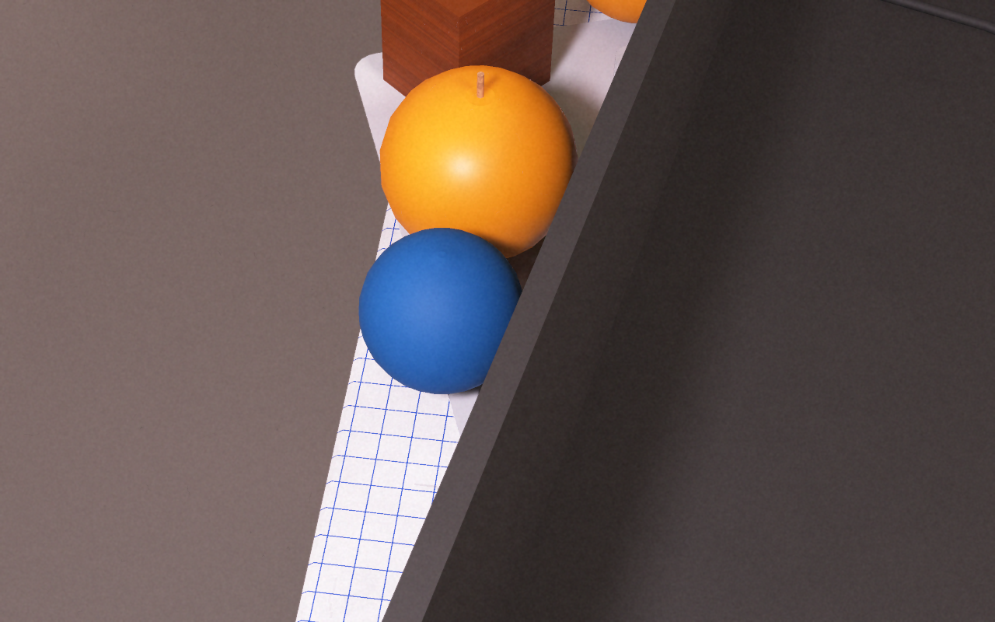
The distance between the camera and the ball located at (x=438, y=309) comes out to 54.3 centimetres.
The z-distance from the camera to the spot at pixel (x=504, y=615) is 52.5 centimetres.
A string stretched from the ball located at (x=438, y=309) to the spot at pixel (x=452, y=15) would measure 13.7 centimetres.
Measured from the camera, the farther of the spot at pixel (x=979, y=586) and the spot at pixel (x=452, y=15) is the spot at pixel (x=452, y=15).
